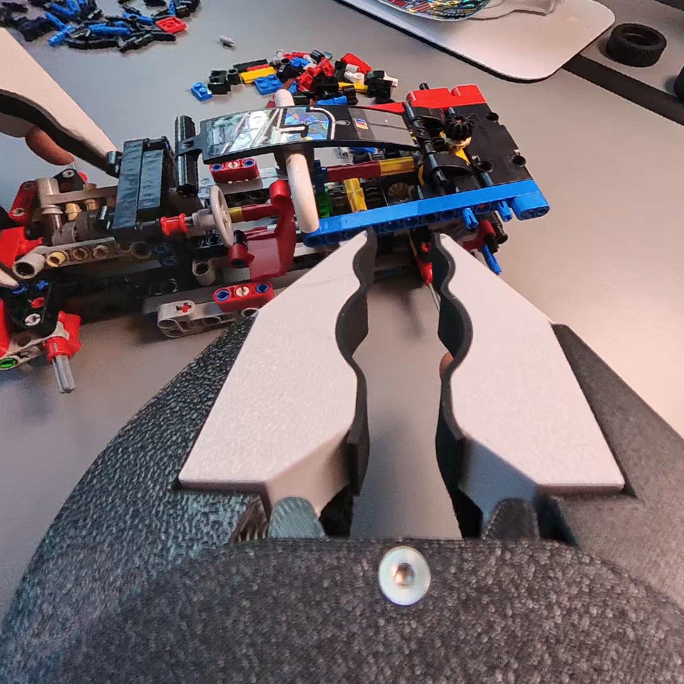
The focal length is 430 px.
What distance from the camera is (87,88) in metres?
0.289

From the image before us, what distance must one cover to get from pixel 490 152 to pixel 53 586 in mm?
185

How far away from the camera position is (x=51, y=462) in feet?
0.601

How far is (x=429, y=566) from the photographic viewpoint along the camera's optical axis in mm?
55

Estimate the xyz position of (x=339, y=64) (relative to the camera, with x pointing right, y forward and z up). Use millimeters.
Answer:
(0, 278, 198)

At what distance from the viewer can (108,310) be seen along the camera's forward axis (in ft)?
0.660

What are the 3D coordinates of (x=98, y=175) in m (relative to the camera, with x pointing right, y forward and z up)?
(-0.133, 0.253, 0.098)

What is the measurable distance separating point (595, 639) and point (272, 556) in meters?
0.037

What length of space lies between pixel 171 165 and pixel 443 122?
0.376 ft

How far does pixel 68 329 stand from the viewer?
0.192 m

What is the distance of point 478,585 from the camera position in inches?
2.04

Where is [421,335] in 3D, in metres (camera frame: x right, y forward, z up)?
(0.038, 0.192, 0.005)

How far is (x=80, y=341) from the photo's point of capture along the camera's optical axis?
0.205 m

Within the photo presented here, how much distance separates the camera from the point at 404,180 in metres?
0.177

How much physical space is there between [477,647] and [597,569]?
17 millimetres

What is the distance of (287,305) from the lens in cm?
10.2
